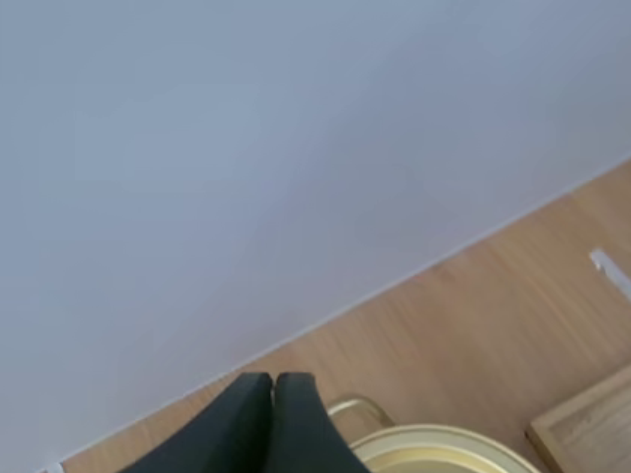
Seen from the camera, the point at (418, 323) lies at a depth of 45.6 centimetres.
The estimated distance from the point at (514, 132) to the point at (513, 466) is 21.4 centimetres.
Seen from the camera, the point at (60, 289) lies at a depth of 31.4 centimetres.
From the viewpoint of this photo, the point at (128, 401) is 43.3 centimetres away.
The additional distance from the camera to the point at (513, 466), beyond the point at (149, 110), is 6.1 centimetres.
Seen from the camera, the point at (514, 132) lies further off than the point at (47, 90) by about 16.5 centimetres.
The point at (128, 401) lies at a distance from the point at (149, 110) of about 25.9 centimetres.
